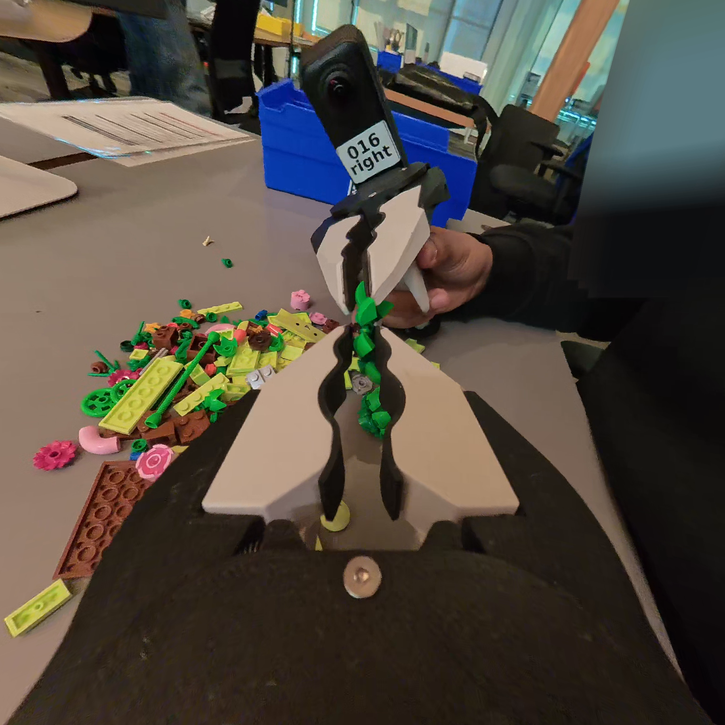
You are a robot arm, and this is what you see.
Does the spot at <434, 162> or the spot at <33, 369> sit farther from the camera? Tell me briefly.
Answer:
That would be the spot at <434, 162>.
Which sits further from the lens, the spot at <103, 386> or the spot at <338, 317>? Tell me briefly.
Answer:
The spot at <338, 317>, by depth.
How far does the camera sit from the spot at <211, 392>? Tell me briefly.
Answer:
Maybe 0.18 m.
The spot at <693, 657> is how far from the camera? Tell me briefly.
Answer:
Around 0.16 m.
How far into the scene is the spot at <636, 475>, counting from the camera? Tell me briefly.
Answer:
Looks like 0.21 m.
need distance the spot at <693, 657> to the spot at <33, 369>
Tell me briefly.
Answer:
~0.38 m
